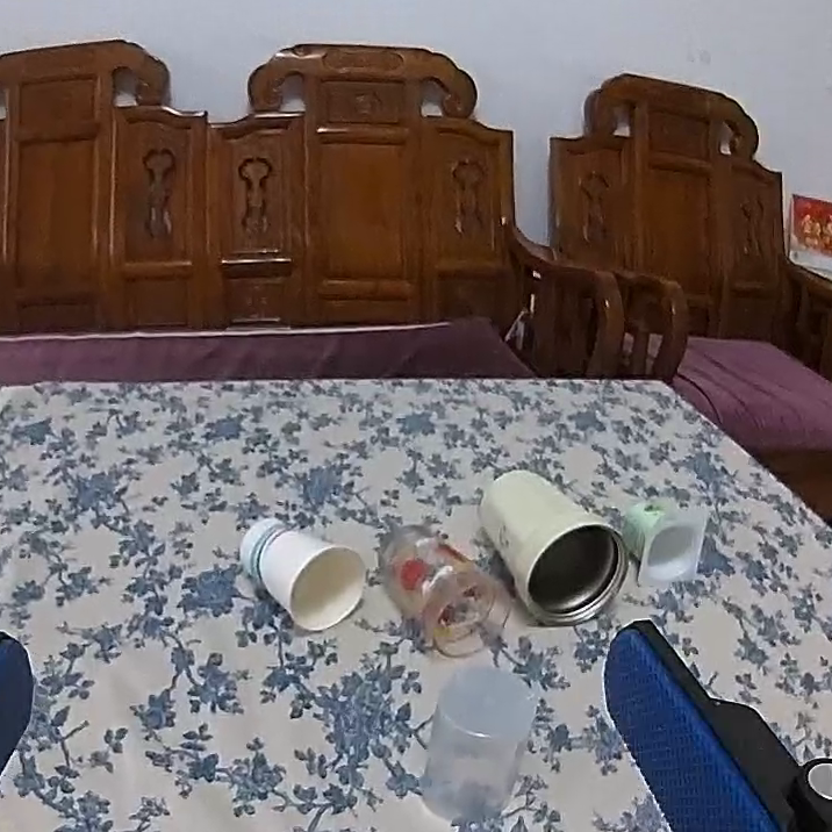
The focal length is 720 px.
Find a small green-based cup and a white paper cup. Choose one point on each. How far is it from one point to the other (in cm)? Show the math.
Small green-based cup: pixel (669, 542), depth ≈ 56.9 cm
White paper cup: pixel (303, 573), depth ≈ 50.8 cm
Gap across the image ≈ 31.8 cm
Depth gap = 56.9 - 50.8 = 6.1 cm
Total distance = sqrt(gap across the image^2 + depth gap^2) = sqrt(31.8^2 + 6.1^2) = 32.4 cm
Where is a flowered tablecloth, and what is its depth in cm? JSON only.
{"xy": [207, 757], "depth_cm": 41.6}
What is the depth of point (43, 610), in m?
0.535
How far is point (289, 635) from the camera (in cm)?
52.7
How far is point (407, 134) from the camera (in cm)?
153.3
